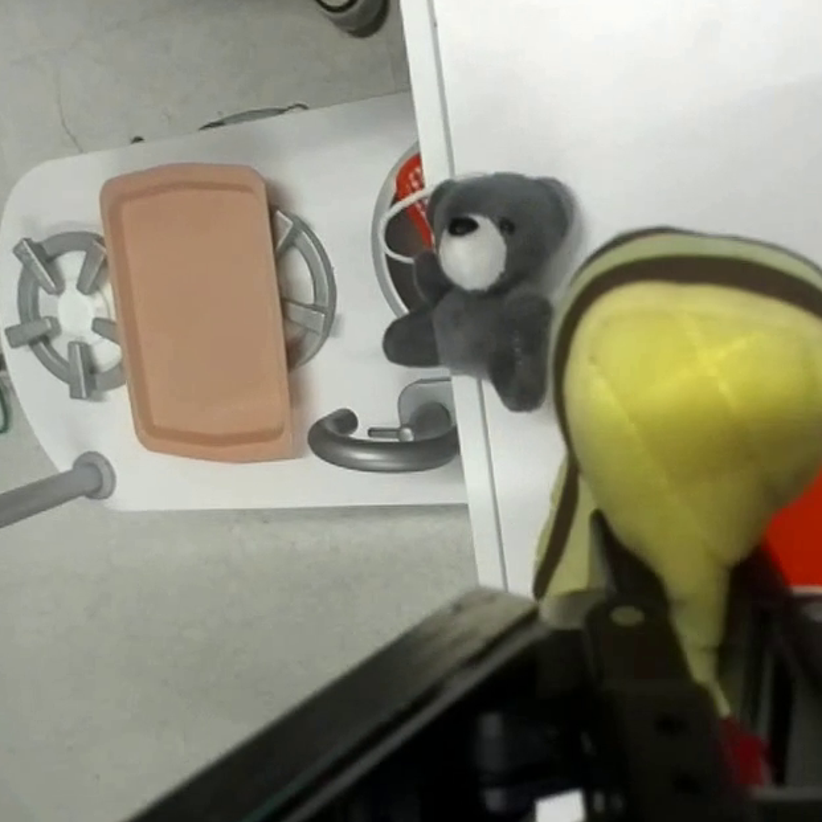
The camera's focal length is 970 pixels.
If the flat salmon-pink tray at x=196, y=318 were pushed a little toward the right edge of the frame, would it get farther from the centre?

No

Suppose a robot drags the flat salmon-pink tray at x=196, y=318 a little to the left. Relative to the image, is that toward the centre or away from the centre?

Away from the centre

